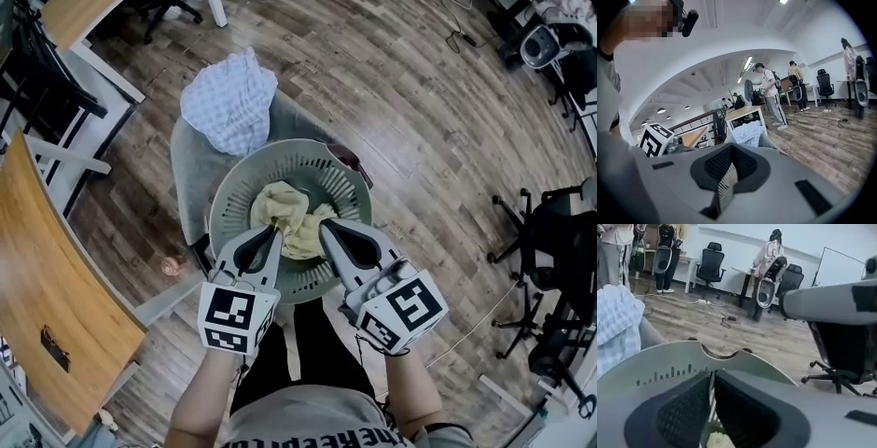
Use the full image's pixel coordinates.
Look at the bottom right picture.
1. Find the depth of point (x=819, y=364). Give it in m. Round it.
1.76 metres.
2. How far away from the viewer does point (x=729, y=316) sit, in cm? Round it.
223 centimetres.
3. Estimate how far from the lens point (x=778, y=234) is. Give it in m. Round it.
1.88 metres.
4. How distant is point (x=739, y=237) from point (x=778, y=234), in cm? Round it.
107 centimetres.
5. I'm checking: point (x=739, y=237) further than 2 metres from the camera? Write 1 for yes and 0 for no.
1
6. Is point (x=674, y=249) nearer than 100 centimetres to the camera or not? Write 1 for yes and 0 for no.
0
